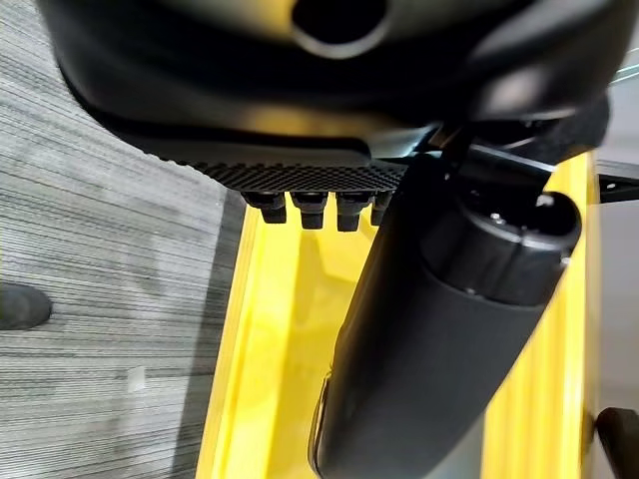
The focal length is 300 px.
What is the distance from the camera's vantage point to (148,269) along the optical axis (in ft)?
1.779

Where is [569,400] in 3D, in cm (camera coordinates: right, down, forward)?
(15.3, 9.7, 19.7)

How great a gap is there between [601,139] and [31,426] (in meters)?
0.672

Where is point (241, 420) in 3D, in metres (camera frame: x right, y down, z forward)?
(-0.137, 0.247, 0.443)

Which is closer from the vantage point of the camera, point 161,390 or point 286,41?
point 286,41

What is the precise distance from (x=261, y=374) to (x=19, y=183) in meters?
0.447

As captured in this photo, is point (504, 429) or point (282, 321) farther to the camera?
point (282, 321)

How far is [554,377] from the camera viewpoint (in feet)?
0.669

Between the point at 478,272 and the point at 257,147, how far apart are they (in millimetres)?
52

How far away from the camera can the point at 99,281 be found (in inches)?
19.38

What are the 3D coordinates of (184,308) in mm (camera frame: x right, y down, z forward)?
(-290, 111, 582)

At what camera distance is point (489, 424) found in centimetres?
22.3

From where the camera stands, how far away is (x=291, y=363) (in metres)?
0.506

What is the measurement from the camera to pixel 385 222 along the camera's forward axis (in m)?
0.072

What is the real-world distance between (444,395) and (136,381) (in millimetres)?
614

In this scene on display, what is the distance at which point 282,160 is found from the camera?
0.237ft

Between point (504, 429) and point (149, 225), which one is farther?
point (149, 225)

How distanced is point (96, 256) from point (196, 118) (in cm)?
56.7

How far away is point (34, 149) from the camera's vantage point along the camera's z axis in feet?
1.453

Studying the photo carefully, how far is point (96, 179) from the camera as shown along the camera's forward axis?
49.4cm

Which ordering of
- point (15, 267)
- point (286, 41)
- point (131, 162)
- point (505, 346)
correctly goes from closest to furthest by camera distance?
point (286, 41) → point (505, 346) → point (15, 267) → point (131, 162)

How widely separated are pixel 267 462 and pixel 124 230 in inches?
17.59

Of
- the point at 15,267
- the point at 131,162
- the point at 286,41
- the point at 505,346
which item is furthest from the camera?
the point at 131,162
